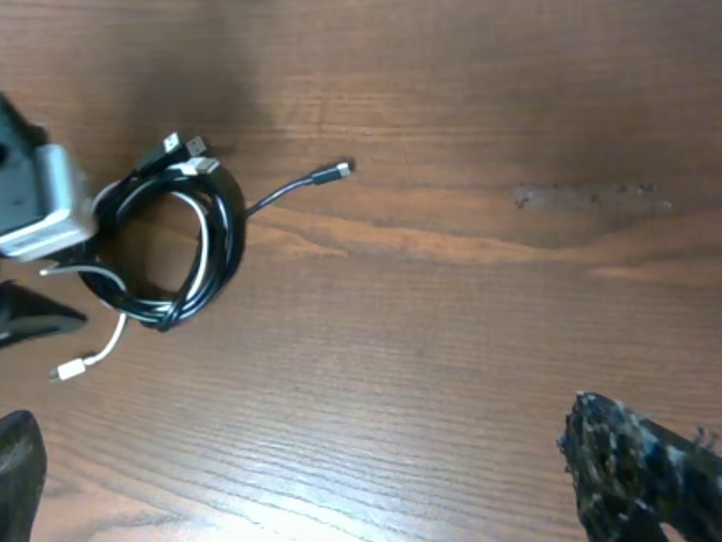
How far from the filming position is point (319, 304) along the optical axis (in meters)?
0.342

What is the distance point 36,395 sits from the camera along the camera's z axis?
14.42 inches

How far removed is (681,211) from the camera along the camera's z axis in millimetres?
317

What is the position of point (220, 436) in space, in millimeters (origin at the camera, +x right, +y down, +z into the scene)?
(-91, 107, 338)

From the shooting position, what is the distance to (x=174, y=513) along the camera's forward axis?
333mm

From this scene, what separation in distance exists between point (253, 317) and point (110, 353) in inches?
4.39

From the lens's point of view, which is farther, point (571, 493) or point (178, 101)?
point (178, 101)

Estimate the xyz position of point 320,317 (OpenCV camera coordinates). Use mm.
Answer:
(-26, 30, 341)

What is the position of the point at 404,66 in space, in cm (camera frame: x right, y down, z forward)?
(2.8, -13.7, 36.2)

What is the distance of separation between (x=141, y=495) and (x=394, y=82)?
32.3cm

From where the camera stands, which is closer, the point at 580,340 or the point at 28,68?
the point at 580,340

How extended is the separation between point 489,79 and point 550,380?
0.188 metres

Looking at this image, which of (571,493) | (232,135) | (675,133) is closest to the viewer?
(571,493)

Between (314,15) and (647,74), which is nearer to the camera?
(647,74)

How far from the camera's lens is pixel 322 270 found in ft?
1.136

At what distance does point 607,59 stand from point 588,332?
0.542ft

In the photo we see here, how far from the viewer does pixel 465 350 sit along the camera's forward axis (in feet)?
1.058

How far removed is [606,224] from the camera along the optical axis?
322 millimetres

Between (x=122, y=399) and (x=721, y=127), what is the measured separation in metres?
0.404

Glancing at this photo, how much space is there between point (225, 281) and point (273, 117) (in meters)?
0.122

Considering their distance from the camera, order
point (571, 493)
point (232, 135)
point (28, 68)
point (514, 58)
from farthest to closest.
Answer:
point (28, 68) → point (232, 135) → point (514, 58) → point (571, 493)

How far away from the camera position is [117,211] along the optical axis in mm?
370

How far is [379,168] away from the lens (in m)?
0.352
